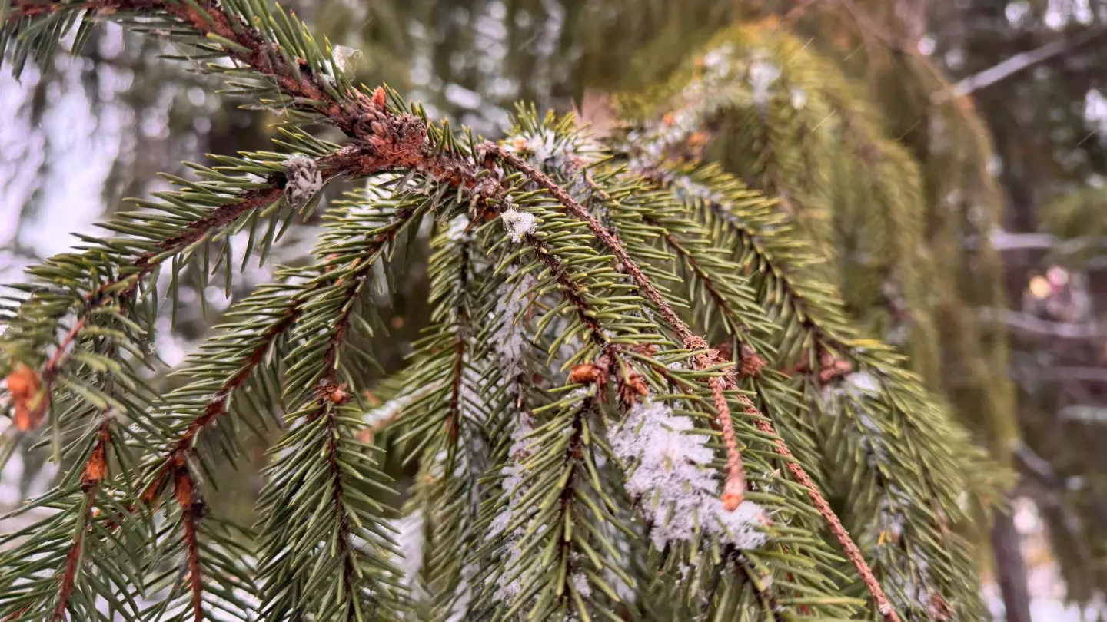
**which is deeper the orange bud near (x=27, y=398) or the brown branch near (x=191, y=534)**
The brown branch

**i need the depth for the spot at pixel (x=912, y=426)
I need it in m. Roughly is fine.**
Approximately 0.20m

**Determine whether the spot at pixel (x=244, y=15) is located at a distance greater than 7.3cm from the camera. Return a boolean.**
True

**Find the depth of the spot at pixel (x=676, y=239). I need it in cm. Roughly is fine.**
Approximately 19cm

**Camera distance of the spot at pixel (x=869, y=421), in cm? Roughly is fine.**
Approximately 19cm

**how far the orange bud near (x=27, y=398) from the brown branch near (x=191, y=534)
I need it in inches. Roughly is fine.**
Approximately 2in

